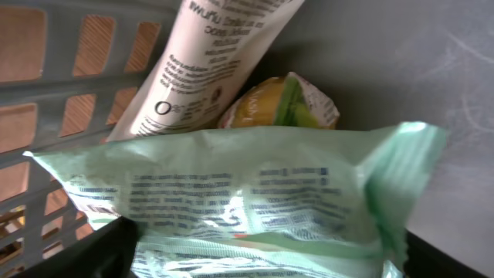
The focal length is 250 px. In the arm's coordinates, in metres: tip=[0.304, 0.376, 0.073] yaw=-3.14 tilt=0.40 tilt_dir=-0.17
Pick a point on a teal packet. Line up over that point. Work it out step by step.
Teal packet: at (296, 193)
Where the gripper would land: (246, 228)
Error right in the image ≈ 0.021 m
Error up in the image ≈ 0.032 m
Image right, in the arm's axes = (cos(yaw), sin(yaw)) = (cos(-3.14), sin(-3.14)) = (-1.000, -0.002)
Image up, in the arm's axes = (-sin(yaw), cos(yaw)) = (0.002, -1.000)
Move = error right * image right + error up * image up = 0.021 * (-1.000, -0.002) + 0.032 * (0.002, -1.000) = (-0.021, -0.032) m
Target = tip + move = (0.304, 0.376) + (-0.021, -0.032) = (0.283, 0.344) m
Length of the move = sqrt((-0.021)^2 + (-0.032)^2) = 0.038 m
Lined up already (within 0.02 m)? 0.038 >= 0.02, so no
